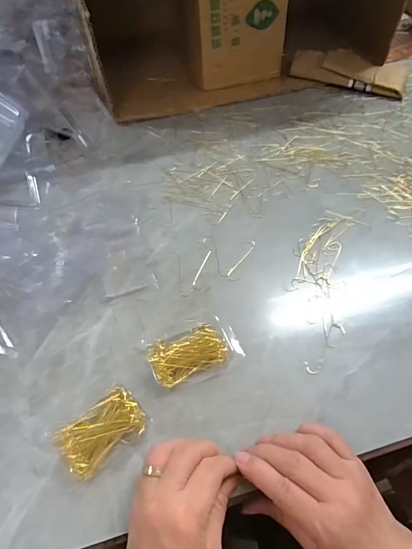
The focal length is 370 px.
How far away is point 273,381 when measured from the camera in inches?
13.86

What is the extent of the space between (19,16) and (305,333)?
642mm

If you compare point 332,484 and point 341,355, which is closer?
point 332,484

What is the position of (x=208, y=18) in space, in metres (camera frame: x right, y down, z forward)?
(0.004, -0.398, 0.585)

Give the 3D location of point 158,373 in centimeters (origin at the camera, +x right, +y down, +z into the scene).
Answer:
(-4.4, 9.2, 34.6)

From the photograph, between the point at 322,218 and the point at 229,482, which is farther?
the point at 322,218

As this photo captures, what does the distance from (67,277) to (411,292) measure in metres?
0.387

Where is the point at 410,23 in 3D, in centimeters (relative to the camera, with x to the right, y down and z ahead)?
(47.9, -58.8, 88.0)

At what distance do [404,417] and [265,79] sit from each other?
0.621 metres

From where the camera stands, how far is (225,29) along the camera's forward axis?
1.999 ft

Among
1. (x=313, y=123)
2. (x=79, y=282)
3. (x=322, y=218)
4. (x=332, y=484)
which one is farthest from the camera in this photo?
(x=313, y=123)

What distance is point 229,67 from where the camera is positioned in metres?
0.658

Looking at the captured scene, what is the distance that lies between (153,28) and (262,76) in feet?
0.826

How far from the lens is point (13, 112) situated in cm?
47.6

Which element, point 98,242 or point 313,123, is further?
point 313,123

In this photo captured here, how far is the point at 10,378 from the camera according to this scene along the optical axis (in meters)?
0.363

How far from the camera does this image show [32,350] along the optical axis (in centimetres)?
38.1

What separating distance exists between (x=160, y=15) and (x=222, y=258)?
0.579 meters

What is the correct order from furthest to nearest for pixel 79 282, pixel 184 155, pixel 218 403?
1. pixel 184 155
2. pixel 79 282
3. pixel 218 403

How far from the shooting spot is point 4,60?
53.1 centimetres

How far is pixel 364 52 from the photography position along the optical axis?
2.413 feet

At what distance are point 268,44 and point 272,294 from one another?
0.485m

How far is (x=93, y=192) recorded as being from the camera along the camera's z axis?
50.8 cm
